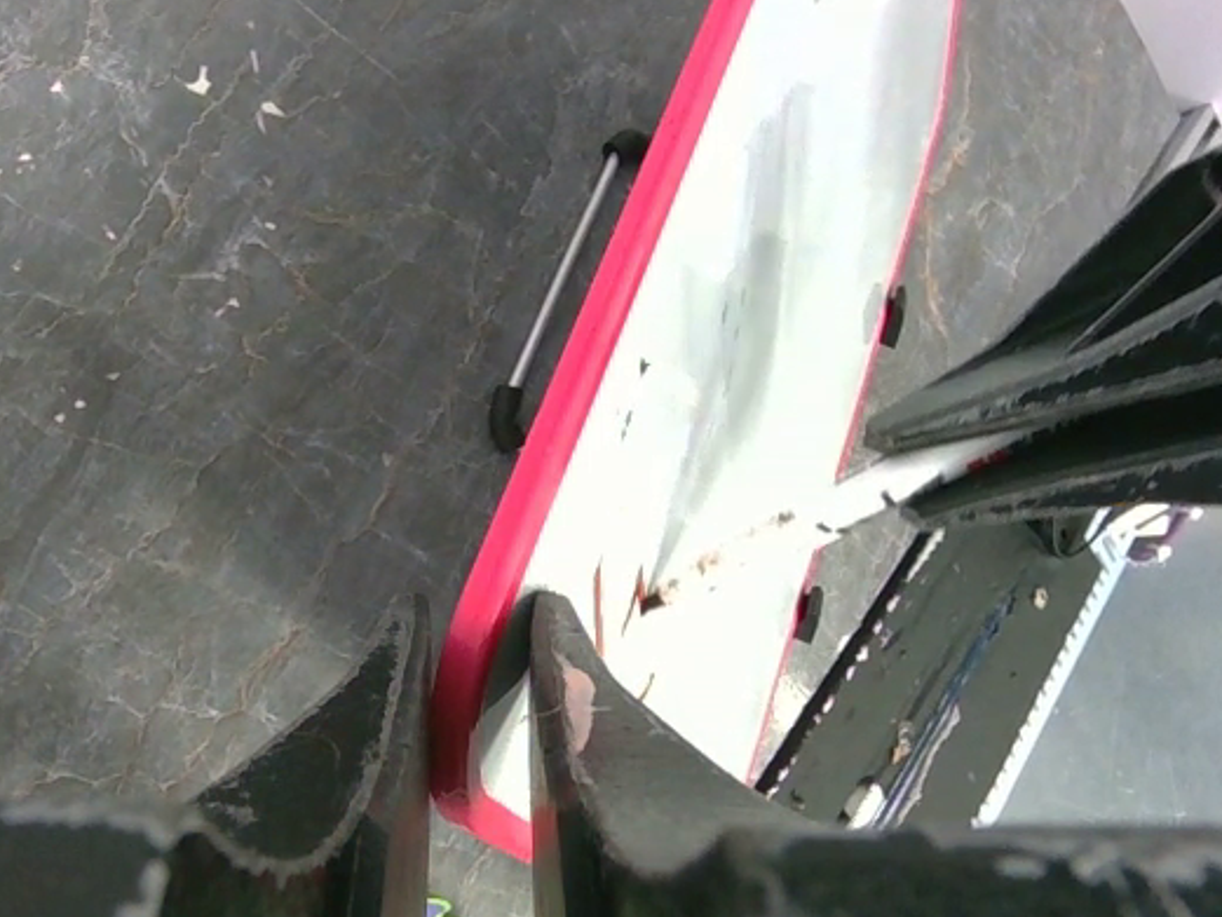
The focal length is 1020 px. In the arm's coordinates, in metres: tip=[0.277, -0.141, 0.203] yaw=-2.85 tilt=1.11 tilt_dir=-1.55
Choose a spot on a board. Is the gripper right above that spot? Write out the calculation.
Board: at (695, 418)
Where the gripper would land: (190, 638)
Error right in the picture ≈ 0.055 m
Error up in the picture ≈ 0.039 m
Picture right, in the arm's axes = (cos(yaw), sin(yaw)) = (cos(-2.85), sin(-2.85)) = (-0.958, -0.287)
Picture up, in the arm's axes = (-sin(yaw), cos(yaw)) = (0.287, -0.958)
Move = error right × picture right + error up × picture up = 0.055 × (-0.958, -0.287) + 0.039 × (0.287, -0.958) = (-0.041, -0.053) m
New position = tip + move = (0.277, -0.141) + (-0.041, -0.053) = (0.236, -0.194) m
Distance to move = √((-0.041)² + (-0.053)²) = 0.067 m
Lined up (within 0.02 m)? 0.067 ≥ 0.02, so no
